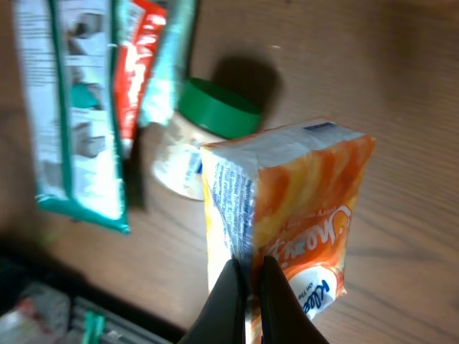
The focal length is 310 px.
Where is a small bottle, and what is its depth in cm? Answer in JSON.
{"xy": [215, 118], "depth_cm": 22.0}
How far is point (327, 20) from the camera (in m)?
0.243
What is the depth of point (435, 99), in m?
0.237
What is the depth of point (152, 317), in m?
0.378
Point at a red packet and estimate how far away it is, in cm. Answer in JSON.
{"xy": [139, 42], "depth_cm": 24.5}
